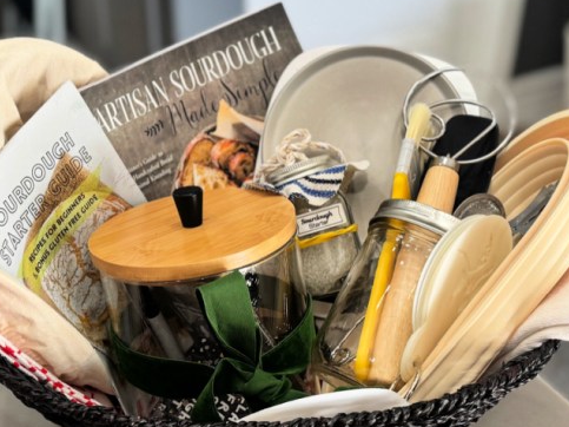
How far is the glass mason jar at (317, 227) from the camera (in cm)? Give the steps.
Opposite edges: (285, 168), (331, 299)
Real size across the line of sight ~ 10.3 cm
Size in the image = sqrt((331 - 285)**2 + (299 - 168)**2) = 139 px
Focal length ~ 800 px
Depth = focal length * real size / size in the image = 800 * 10.3 / 139 = 59.3 cm
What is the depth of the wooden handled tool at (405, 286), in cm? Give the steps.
Opposite edges: (446, 164), (375, 383)
Real size across the line of sight ~ 15.2 cm
Size in the image = sqrt((446 - 375)**2 + (383 - 164)**2) = 230 px
Depth = focal length * real size / size in the image = 800 * 15.2 / 230 = 52.9 cm
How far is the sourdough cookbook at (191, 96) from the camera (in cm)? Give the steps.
Opposite edges: (112, 144), (302, 49)
Real size across the line of sight ~ 17.9 cm
Size in the image = sqrt((302 - 112)**2 + (144 - 49)**2) = 212 px
Depth = focal length * real size / size in the image = 800 * 17.9 / 212 = 67.5 cm
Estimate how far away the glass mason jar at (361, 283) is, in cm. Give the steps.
Opposite edges: (423, 203), (327, 384)
Real size across the line of sight ~ 13.7 cm
Size in the image = sqrt((423 - 327)**2 + (384 - 203)**2) = 205 px
Depth = focal length * real size / size in the image = 800 * 13.7 / 205 = 53.5 cm
